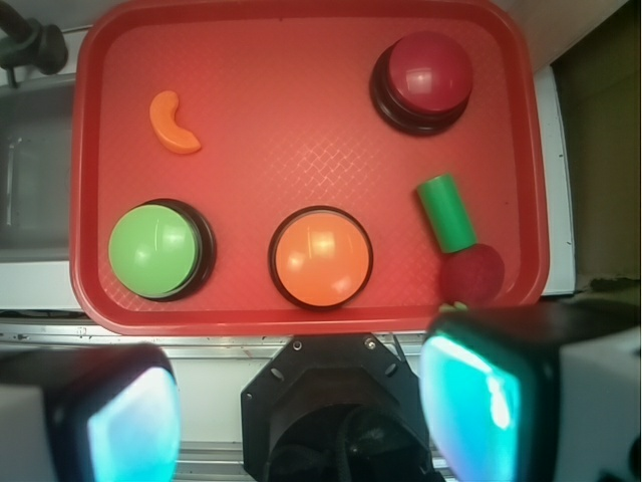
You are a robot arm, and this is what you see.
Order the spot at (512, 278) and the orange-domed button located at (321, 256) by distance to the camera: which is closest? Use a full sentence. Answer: Of the spot at (512, 278) and the orange-domed button located at (321, 256), the camera is closer to the orange-domed button located at (321, 256).
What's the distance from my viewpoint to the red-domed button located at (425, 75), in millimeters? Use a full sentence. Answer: Along the camera's viewing axis, the red-domed button located at (425, 75) is 273 mm out.
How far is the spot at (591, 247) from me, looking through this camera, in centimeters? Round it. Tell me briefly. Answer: The spot at (591, 247) sits 30 cm from the camera.
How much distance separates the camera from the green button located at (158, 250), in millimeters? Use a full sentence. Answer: The green button located at (158, 250) has a depth from the camera of 271 mm.
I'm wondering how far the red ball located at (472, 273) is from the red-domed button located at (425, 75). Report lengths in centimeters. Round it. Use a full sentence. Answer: The direct distance between the red-domed button located at (425, 75) and the red ball located at (472, 273) works out to 17 cm.
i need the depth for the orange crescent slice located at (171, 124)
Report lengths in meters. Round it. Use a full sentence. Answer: The orange crescent slice located at (171, 124) appears at a camera distance of 0.30 m.
